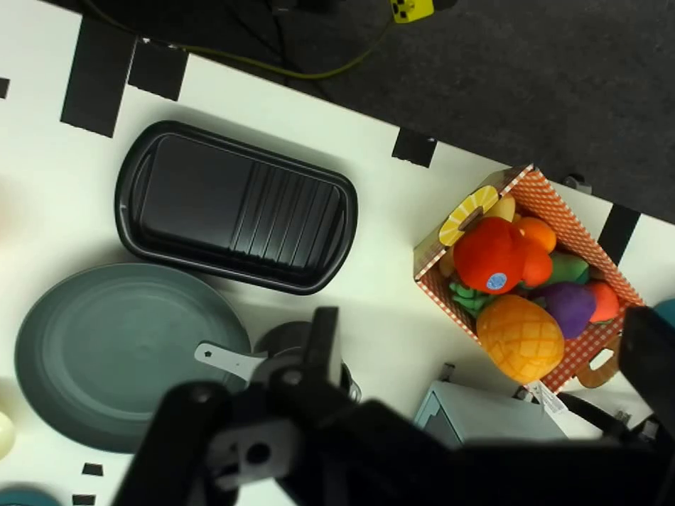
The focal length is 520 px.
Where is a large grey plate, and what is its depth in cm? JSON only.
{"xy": [116, 325], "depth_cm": 61.2}
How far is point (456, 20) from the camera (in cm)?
143.9
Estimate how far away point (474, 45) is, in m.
1.469
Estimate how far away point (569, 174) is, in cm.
166.7
